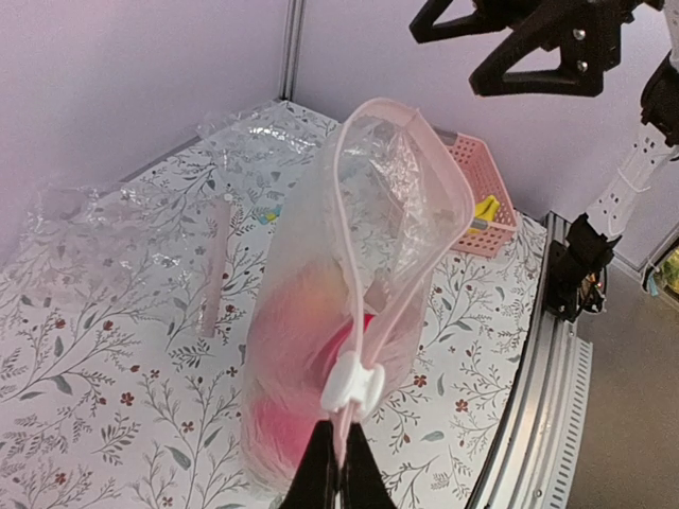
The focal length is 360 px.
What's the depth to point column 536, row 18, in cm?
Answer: 13.3cm
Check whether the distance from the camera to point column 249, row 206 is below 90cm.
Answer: yes
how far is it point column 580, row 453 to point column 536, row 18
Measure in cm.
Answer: 51.1cm
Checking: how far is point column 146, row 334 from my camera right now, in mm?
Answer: 397mm
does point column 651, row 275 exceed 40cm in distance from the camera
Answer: yes
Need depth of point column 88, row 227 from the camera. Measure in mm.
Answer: 484mm
